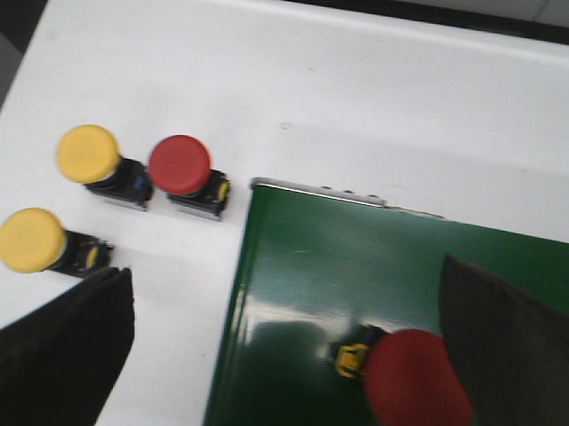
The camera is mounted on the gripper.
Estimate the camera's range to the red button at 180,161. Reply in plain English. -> Measured from the camera, the red button at 180,161 is 10.2 inches away.
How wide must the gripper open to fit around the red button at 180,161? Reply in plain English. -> The red button at 180,161 has a width of 1.4 inches.
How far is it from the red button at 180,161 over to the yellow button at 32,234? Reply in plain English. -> The real-world distance between the red button at 180,161 and the yellow button at 32,234 is approximately 3.6 inches.
